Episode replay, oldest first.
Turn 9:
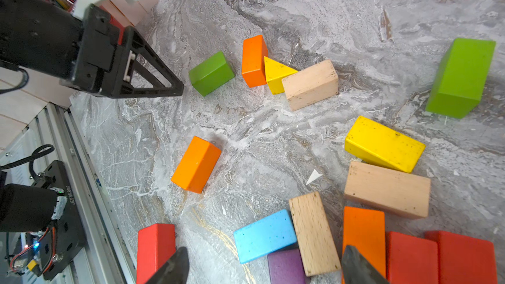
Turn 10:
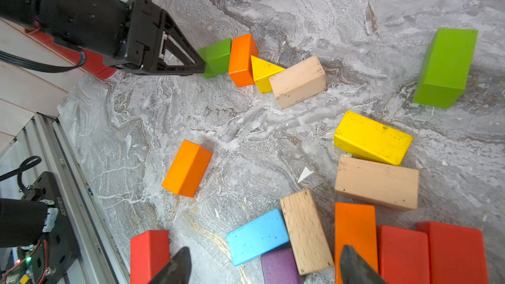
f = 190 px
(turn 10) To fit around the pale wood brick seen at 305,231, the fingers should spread 1.2 in.
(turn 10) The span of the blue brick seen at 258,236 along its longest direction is 2.3 in.
